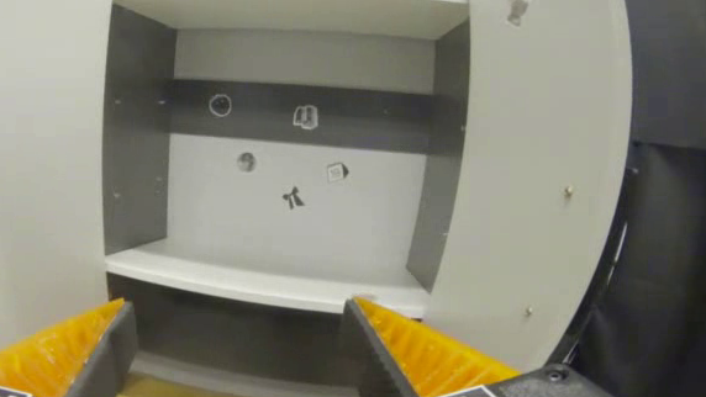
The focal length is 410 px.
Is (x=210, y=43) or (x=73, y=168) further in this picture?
(x=210, y=43)

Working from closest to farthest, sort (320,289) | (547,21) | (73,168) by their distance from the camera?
(547,21)
(73,168)
(320,289)

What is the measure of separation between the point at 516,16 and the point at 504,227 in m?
0.215

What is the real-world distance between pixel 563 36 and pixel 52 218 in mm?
561

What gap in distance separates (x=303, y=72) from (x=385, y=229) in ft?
1.324

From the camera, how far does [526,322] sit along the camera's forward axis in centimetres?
27.6

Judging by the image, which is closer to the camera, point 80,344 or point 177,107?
point 80,344

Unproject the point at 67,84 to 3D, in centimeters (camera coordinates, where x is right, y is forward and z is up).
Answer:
(-33.1, 35.7, 15.1)

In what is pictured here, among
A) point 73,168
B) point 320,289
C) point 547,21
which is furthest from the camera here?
point 320,289

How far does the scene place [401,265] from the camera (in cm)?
85.9

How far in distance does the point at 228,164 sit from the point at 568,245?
2.259ft

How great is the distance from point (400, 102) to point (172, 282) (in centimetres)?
55.2

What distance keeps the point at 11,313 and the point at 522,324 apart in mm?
517

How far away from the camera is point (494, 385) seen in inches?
3.45

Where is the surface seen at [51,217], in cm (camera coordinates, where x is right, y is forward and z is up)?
(-35.5, 37.3, -3.7)

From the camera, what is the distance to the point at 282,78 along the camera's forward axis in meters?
0.736

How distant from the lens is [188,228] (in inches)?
32.20

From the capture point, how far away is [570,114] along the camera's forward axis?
0.242 meters

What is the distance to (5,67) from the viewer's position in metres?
0.249

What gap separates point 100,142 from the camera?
1.504 ft

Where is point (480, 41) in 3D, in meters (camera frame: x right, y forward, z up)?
(0.159, 0.409, 0.194)

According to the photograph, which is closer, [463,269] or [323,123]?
[463,269]

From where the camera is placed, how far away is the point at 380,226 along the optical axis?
83.6cm
